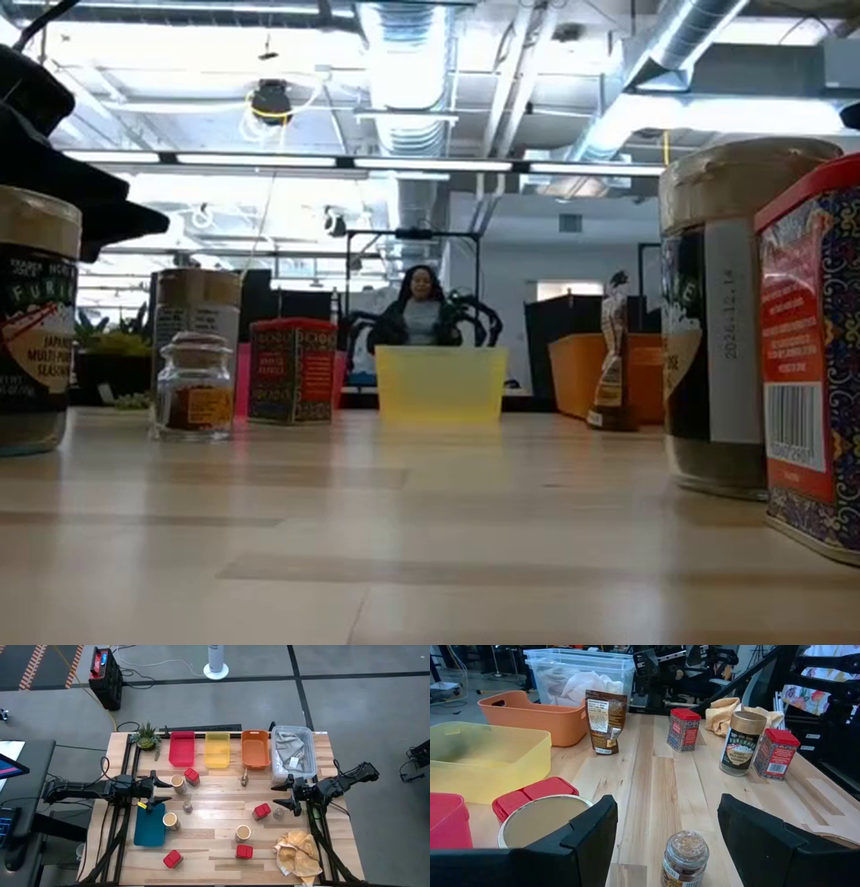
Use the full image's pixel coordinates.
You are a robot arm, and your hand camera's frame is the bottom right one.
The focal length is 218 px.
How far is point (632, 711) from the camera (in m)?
0.733
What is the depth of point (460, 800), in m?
0.212
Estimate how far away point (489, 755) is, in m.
0.396
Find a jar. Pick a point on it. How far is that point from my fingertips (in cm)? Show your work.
Where the fingertips would meet: at (667, 806), depth ~ 11.0 cm
Jar: at (684, 859), depth ~ 19.1 cm
Ahead = object depth - fingertip depth = 19.1 - 11.0 = 8.1 cm
Right of the fingertips ~ 2.3 cm
Down from the fingertips ~ 6.2 cm
Distance = sqrt(ahead**2 + right**2 + down**2) = sqrt(8.1**2 + 2.3**2 + 6.2**2) = 10.5 cm
